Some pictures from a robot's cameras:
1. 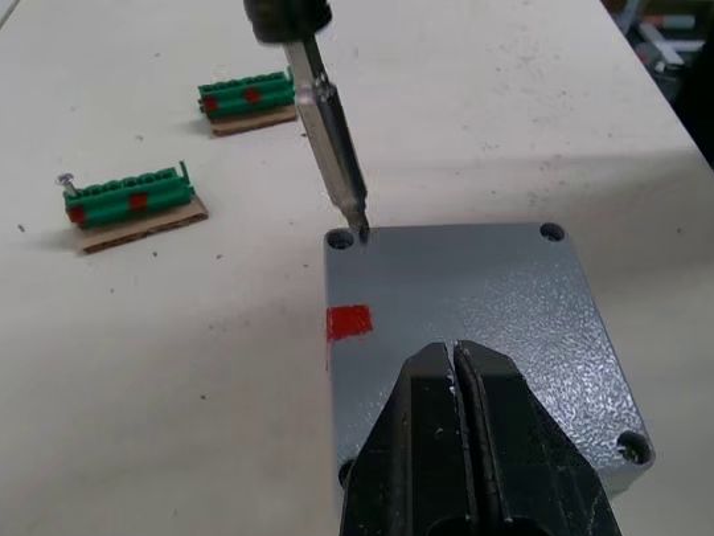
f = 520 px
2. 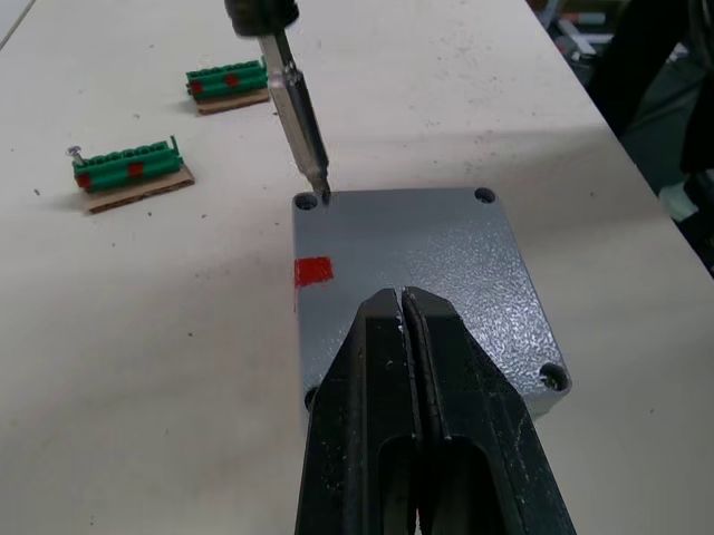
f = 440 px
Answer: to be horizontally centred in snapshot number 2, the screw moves right.
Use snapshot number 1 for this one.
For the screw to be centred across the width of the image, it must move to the right.
